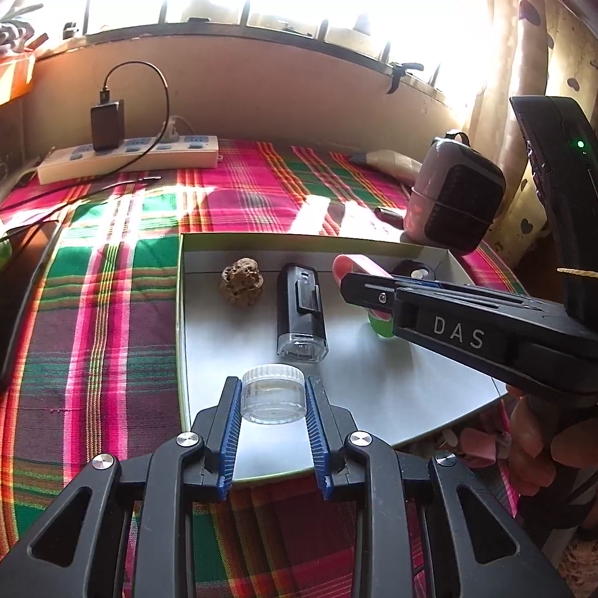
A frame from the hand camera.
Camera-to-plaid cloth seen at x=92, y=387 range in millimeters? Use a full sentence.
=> The depth at the plaid cloth seen at x=92, y=387 is 130 mm.
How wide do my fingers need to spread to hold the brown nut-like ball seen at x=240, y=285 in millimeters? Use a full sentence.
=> The estimated width of the brown nut-like ball seen at x=240, y=285 is 27 mm.
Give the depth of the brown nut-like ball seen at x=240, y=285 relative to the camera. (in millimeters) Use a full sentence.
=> The z-distance from the camera to the brown nut-like ball seen at x=240, y=285 is 166 mm.
